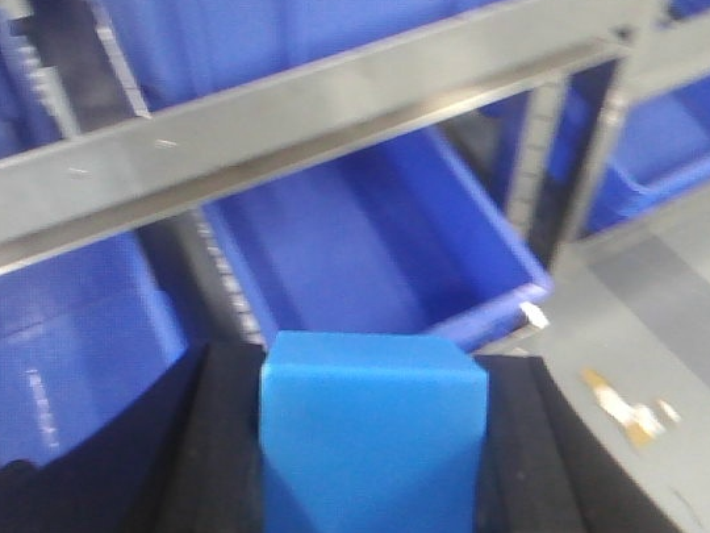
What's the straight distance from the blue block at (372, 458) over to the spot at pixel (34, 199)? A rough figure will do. 46 cm.
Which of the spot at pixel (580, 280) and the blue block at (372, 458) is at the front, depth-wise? The blue block at (372, 458).
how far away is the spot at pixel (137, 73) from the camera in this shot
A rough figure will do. 50 cm.
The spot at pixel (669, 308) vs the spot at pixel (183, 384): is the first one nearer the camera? No.
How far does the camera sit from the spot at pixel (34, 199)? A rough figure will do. 48 cm.
